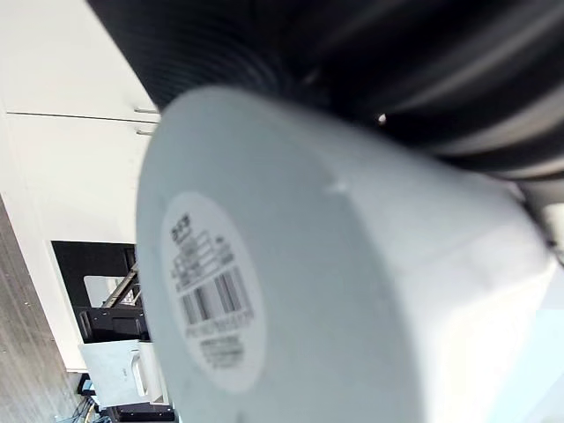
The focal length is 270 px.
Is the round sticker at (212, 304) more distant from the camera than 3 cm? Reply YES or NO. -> YES.
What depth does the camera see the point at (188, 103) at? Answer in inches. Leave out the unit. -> 2.8
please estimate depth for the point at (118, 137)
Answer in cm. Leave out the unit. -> 82.1
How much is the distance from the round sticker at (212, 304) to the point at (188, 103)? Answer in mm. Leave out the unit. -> 57
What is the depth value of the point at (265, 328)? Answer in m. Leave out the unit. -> 0.066
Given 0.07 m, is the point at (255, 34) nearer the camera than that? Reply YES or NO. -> YES.
